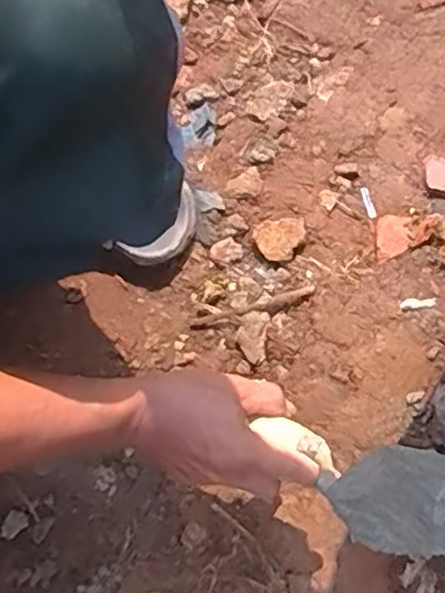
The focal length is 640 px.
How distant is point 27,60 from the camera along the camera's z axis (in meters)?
0.292

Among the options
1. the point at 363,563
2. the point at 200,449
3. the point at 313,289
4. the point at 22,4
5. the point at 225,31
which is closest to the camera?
the point at 22,4

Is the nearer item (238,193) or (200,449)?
(200,449)

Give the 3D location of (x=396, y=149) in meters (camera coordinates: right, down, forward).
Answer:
(0.177, -0.150, 0.626)

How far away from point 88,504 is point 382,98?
480mm

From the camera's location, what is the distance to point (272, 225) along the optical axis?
61.2 centimetres

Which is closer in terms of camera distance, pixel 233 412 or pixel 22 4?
pixel 22 4

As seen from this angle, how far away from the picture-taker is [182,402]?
43.6cm

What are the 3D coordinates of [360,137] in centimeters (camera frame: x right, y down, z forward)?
(14.2, -16.5, 63.8)

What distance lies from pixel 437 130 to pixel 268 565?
436 millimetres

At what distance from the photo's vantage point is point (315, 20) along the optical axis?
695 millimetres

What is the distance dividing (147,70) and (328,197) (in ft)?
1.103

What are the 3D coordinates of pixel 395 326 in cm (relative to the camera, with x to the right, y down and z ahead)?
(15.4, 2.5, 55.8)

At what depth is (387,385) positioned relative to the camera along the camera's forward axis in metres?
0.549

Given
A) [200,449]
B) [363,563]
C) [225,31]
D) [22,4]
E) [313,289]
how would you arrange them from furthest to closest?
[225,31] → [313,289] → [363,563] → [200,449] → [22,4]

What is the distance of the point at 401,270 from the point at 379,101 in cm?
19.5

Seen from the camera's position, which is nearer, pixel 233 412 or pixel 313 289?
pixel 233 412

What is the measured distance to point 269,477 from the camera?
450mm

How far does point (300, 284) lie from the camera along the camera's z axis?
0.593 m

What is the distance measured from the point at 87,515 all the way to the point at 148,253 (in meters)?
0.232

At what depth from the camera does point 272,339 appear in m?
0.580

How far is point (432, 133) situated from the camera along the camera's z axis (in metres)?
0.627

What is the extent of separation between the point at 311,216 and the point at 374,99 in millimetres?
152
